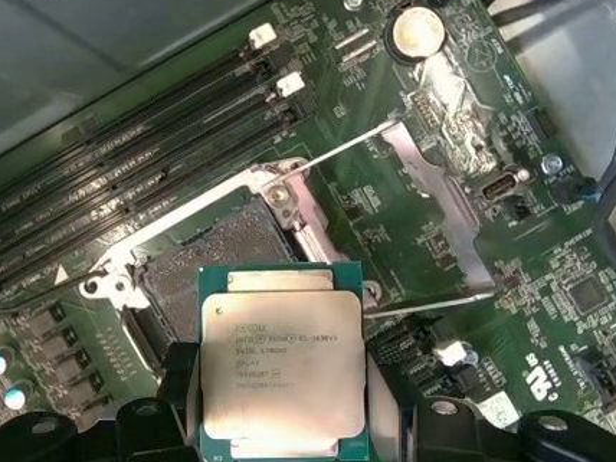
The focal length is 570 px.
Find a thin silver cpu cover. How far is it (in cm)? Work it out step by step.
Pixel: (282, 354)
Endpoints: (281, 293), (285, 457)
Size in the image = sqrt((285 - 281)**2 + (457 - 293)**2) = 164 px
Actual size ~ 4.3 cm
Distance from the camera = focal length * actual size / size in the image = 570 * 4.3 / 164 = 14.9 cm
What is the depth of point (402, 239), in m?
0.22
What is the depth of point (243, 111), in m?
0.22
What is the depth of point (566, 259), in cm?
22.4
